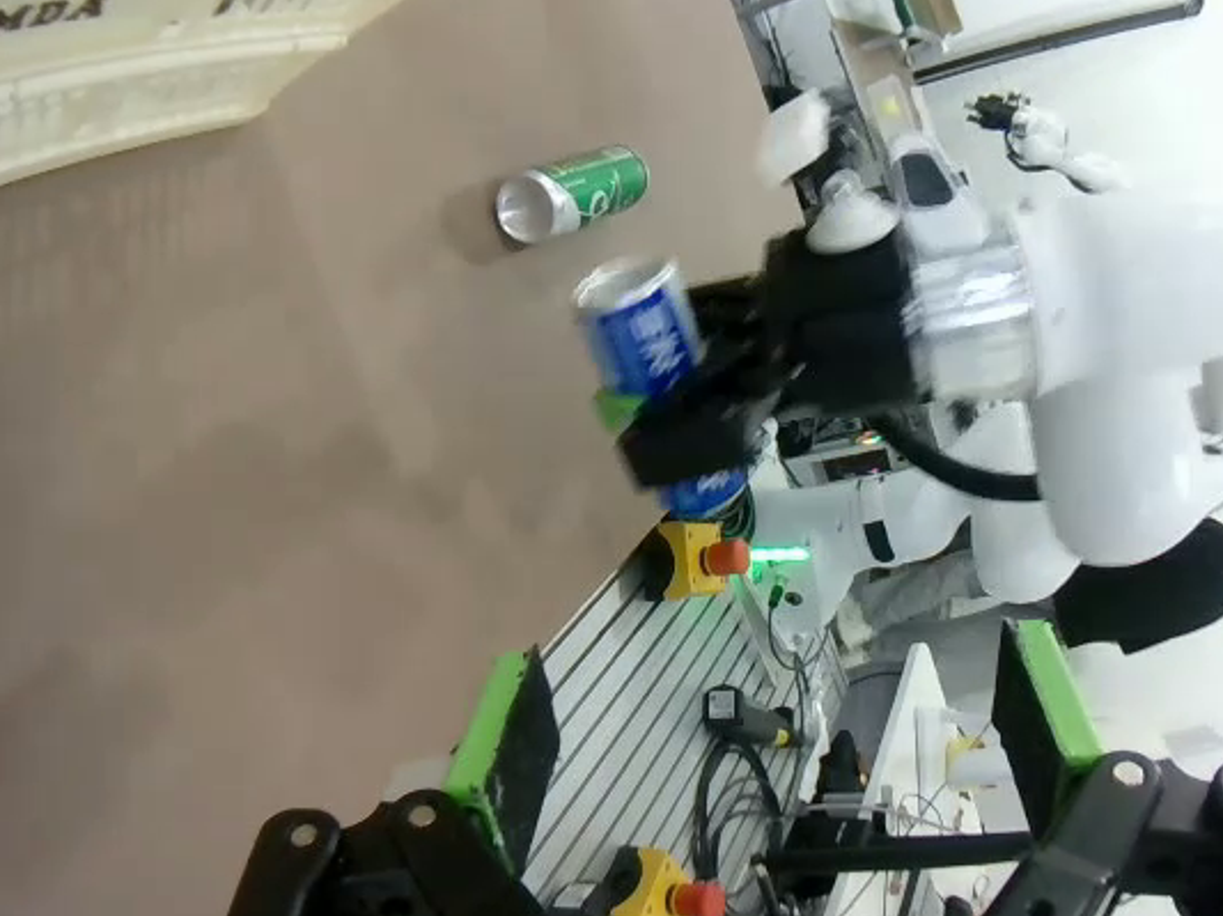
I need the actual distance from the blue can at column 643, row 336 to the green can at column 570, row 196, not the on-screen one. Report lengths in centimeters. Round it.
roughly 18 centimeters
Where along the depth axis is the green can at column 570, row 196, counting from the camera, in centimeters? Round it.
The depth is 52 centimeters.
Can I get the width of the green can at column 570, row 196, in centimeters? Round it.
5 centimeters or so.
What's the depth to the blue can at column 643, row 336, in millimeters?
Estimated at 381 millimeters.
